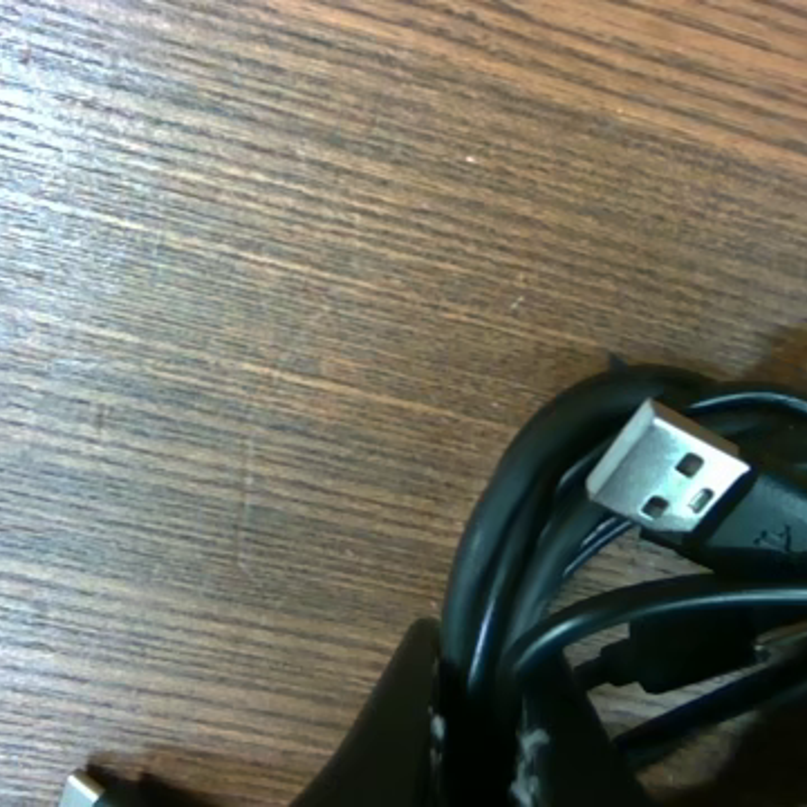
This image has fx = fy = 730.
What's the range from the camera to the silver USB plug at <666, 471>? Measure in centimetres. Round it. Just the number.
Answer: 9
